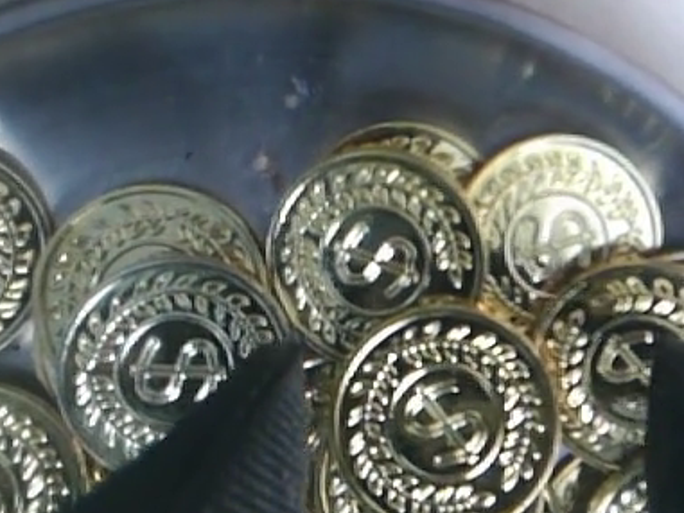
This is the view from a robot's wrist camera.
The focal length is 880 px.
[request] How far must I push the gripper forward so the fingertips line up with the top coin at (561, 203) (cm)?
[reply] approx. 2.0 cm
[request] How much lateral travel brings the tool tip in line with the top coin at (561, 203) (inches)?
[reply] 0.5 in to the right
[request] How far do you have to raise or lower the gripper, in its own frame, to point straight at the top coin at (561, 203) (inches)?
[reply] 0.8 in up
